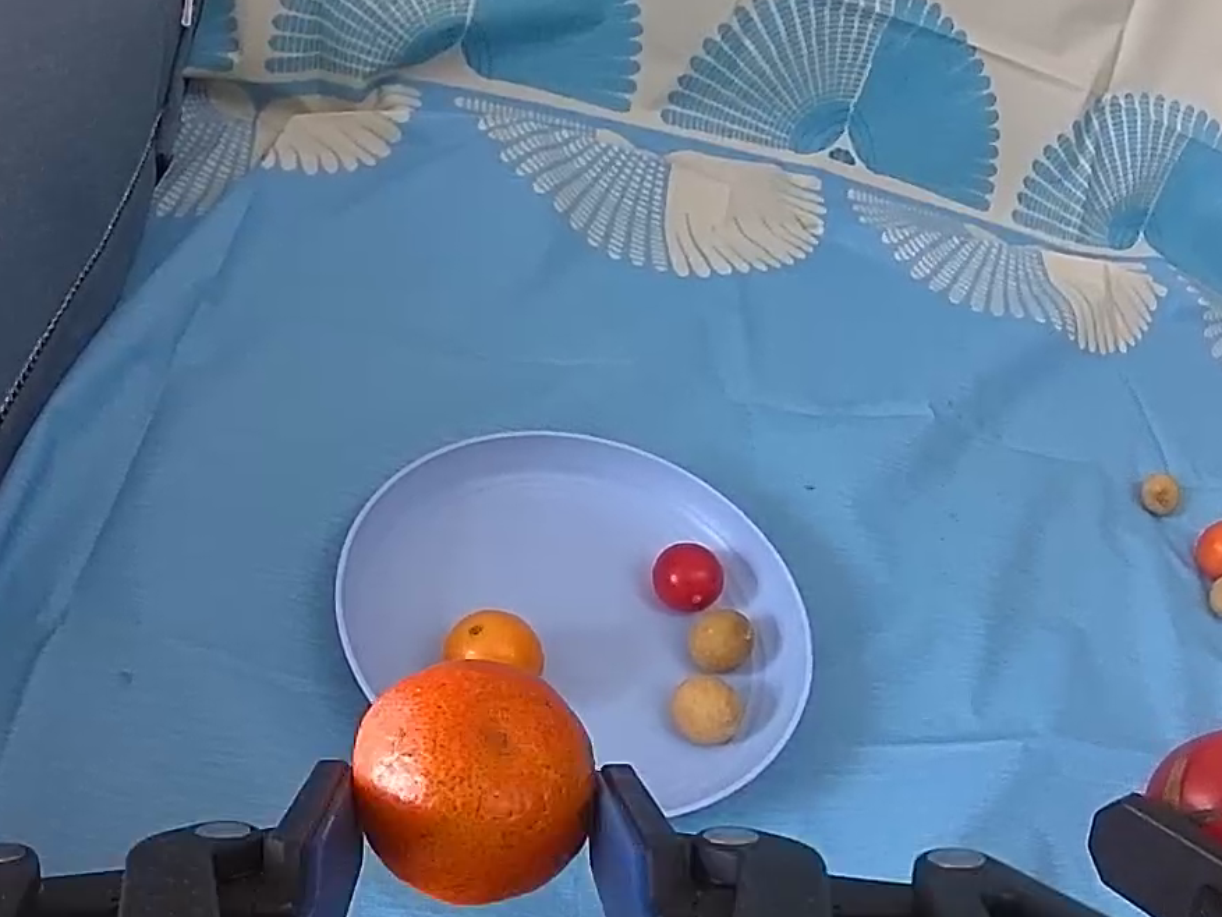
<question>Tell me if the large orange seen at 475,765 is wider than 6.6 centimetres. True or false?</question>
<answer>False.</answer>
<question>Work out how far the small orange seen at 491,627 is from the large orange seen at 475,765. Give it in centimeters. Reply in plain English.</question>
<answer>Close to 24.6 centimetres.</answer>
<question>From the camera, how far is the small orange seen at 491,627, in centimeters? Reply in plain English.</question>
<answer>Depth: 37.6 centimetres.</answer>
